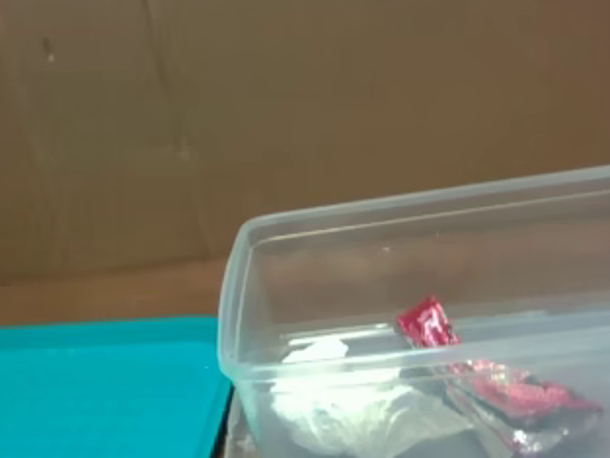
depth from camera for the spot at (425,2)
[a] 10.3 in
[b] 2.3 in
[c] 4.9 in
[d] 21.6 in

d

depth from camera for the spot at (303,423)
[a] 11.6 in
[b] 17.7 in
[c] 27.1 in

a

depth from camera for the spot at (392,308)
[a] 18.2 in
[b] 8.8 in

a

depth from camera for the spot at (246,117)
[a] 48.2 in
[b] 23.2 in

b

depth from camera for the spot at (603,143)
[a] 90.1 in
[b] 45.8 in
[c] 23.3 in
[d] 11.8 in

c

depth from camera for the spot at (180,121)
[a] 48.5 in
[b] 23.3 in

b

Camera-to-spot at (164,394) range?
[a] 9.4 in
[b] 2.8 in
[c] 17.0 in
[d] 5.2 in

c

